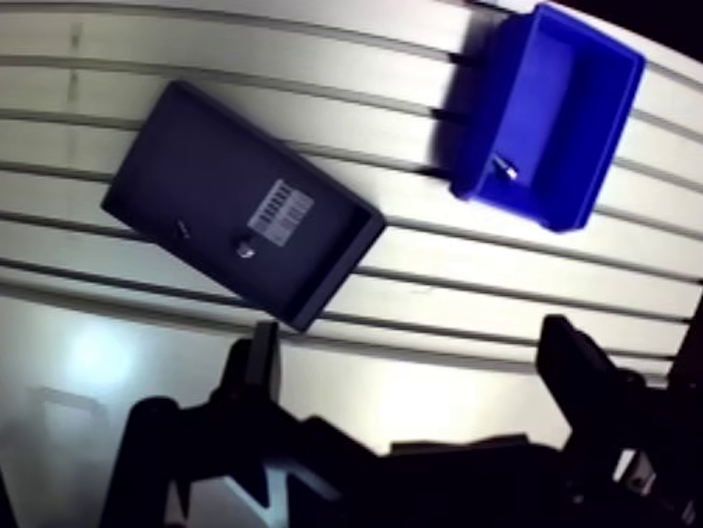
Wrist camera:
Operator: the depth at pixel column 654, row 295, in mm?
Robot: 518 millimetres
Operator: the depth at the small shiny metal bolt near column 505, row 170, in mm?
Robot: 451 millimetres
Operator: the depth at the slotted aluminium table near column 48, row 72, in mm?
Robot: 396 millimetres
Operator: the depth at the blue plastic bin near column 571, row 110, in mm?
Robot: 435 millimetres
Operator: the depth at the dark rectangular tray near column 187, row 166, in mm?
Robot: 434 millimetres
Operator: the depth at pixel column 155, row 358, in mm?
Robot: 497 millimetres
